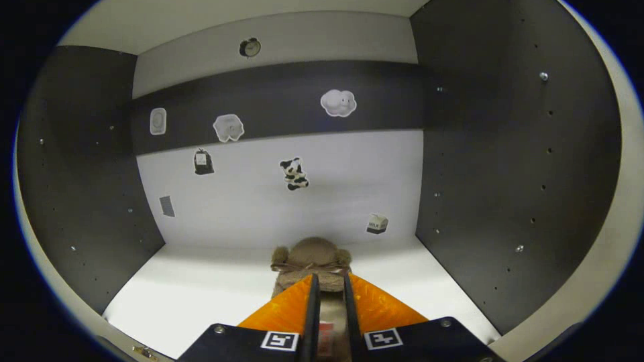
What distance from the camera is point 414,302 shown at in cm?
21.4

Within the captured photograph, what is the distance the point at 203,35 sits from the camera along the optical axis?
0.823 feet

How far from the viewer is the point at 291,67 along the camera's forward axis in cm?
28.7

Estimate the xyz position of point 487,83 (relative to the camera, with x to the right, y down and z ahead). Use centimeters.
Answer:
(17.1, -11.3, 14.9)

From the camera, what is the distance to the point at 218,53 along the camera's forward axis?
0.268 m

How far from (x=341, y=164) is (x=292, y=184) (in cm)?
8.8

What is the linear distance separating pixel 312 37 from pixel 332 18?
0.198 feet

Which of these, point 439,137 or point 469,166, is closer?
point 469,166

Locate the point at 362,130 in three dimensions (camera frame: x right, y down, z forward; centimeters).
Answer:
(6.4, -9.0, 32.4)

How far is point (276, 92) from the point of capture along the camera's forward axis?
0.298 m

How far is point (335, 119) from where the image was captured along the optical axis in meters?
0.317

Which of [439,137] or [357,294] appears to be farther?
[439,137]

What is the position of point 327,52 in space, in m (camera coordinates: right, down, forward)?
(0.007, -0.230, 0.282)

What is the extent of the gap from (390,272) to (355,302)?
0.217m

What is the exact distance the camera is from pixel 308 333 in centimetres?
7.3

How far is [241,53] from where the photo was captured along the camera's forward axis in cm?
27.3

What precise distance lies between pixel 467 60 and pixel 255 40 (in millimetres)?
315

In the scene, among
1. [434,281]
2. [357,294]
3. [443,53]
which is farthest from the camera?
[434,281]

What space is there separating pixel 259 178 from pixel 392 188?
0.224m

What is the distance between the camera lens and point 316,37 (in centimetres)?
27.3

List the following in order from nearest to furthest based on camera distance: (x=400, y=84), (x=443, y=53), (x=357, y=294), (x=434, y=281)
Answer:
(x=357, y=294) → (x=443, y=53) → (x=434, y=281) → (x=400, y=84)

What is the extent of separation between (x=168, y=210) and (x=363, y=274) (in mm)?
382

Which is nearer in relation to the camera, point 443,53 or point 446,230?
point 443,53
